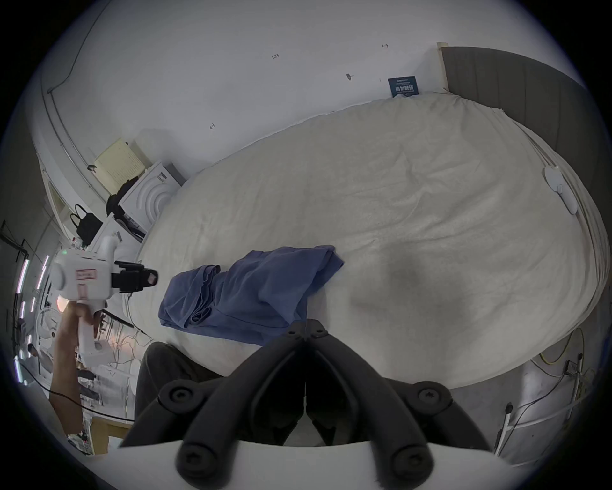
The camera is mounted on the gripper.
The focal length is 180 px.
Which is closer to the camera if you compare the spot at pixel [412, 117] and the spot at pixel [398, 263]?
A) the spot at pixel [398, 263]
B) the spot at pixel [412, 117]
A
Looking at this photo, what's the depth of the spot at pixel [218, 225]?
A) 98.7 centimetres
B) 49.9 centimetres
B
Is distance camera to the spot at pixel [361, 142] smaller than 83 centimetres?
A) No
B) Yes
B
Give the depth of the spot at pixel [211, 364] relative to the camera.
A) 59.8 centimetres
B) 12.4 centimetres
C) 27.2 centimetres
C
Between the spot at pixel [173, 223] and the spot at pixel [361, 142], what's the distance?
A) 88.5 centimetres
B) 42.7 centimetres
A
